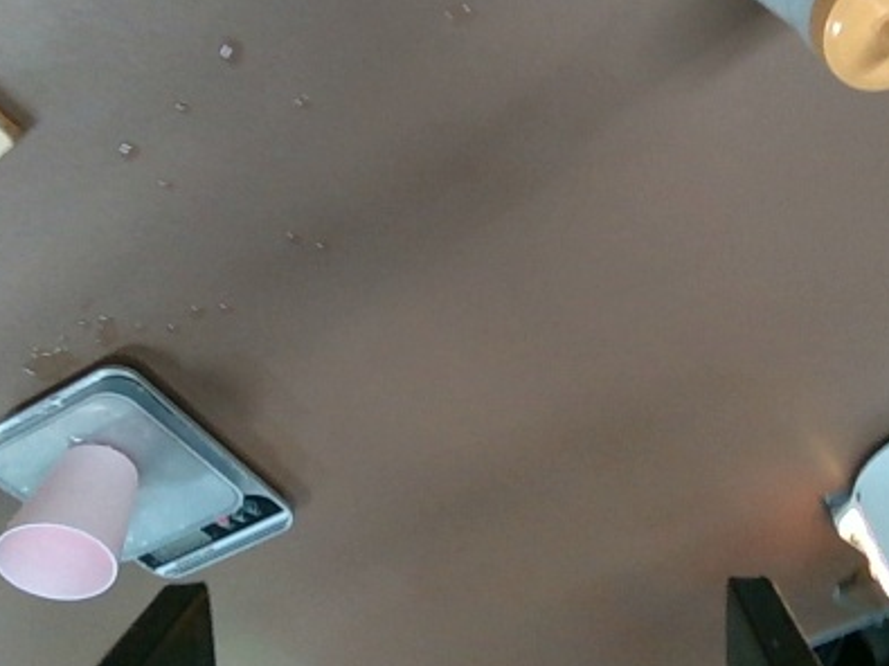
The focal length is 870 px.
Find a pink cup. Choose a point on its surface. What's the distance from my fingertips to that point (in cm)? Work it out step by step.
Where the fingertips would meet: pixel (472, 590), depth ~ 16.4 cm
Pink cup: pixel (57, 552), depth ~ 57.8 cm
Forward = object depth - fingertip depth = 57.8 - 16.4 = 41.4 cm
Right of the fingertips ~ -30.6 cm
Down from the fingertips ~ 12.7 cm
Total distance = sqrt(forward**2 + right**2 + down**2) = sqrt(41.4**2 + (-30.6)**2 + 12.7**2) = 53.0 cm
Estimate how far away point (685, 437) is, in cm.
69.9
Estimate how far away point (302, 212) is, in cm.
56.1
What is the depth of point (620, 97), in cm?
52.4
